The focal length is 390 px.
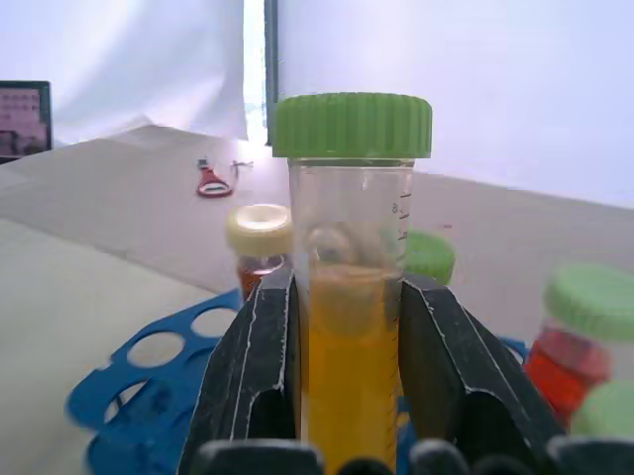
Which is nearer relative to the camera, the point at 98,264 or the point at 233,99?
the point at 98,264

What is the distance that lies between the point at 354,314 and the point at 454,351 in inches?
0.93

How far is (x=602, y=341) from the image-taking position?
14.1 centimetres

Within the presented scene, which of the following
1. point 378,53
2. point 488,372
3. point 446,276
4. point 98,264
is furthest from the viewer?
point 378,53

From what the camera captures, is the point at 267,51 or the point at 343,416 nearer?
the point at 343,416

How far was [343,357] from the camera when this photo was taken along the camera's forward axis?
0.277ft

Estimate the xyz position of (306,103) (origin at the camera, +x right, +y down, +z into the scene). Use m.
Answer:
(-0.001, -0.024, 0.071)

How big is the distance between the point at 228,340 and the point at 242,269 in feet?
0.396

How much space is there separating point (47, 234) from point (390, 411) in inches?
17.05

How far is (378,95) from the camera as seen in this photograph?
7.1 cm

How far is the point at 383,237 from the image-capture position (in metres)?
0.078

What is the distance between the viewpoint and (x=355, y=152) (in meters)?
0.071

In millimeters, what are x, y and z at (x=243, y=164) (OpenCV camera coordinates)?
(-108, -113, 609)

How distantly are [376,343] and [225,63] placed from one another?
984 millimetres

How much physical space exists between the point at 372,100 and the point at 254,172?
52.4 cm

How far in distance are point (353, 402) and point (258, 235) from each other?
0.333ft

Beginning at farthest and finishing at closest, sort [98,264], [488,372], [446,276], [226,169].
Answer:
[226,169] → [98,264] → [446,276] → [488,372]

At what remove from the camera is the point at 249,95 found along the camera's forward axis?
951 millimetres

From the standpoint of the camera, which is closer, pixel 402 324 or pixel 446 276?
pixel 402 324

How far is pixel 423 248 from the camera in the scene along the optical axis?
0.529ft

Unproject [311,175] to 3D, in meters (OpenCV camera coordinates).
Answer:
(0.000, -0.012, 0.077)

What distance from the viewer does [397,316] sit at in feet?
0.286

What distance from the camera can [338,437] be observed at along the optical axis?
9.1 cm
